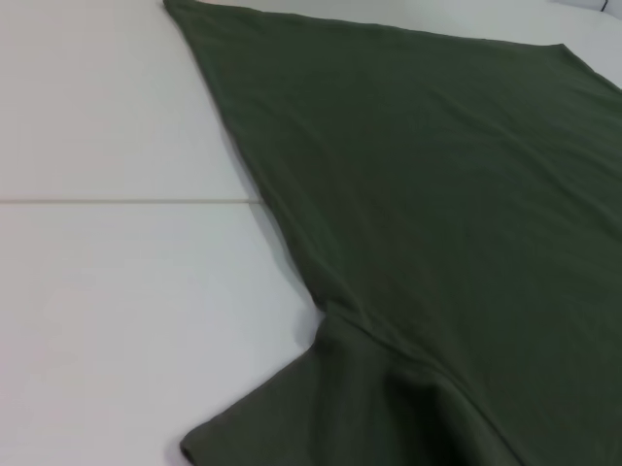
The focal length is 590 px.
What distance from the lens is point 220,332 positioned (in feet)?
0.862

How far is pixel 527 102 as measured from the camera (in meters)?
0.576

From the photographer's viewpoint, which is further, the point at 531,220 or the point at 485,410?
the point at 531,220

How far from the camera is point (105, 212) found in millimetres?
308

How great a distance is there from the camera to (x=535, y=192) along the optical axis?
1.421ft

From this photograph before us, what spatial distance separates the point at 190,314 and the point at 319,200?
0.407 feet

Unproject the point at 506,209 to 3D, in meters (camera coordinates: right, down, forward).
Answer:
(0.138, -0.019, 0.405)

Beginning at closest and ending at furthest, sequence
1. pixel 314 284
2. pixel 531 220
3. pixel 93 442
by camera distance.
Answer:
pixel 93 442 → pixel 314 284 → pixel 531 220

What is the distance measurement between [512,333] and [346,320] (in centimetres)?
8.7

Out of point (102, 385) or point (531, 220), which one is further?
point (531, 220)

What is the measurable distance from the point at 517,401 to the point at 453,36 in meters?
0.540

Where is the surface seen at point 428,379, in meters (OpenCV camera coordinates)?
(0.052, 0.060, 0.250)

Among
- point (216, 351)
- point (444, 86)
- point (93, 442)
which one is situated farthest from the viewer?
point (444, 86)

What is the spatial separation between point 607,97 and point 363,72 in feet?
0.957

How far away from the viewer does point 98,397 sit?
0.223 metres

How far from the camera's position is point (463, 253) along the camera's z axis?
35.0 centimetres

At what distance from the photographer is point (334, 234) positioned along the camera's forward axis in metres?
0.335

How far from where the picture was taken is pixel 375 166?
408 mm

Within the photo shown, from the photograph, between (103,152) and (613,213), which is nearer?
(103,152)

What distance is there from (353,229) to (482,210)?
105 mm

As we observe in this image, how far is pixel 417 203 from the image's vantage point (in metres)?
0.383

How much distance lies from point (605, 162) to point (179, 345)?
0.414m

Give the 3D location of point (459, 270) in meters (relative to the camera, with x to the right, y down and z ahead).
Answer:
(0.088, 0.019, 0.335)
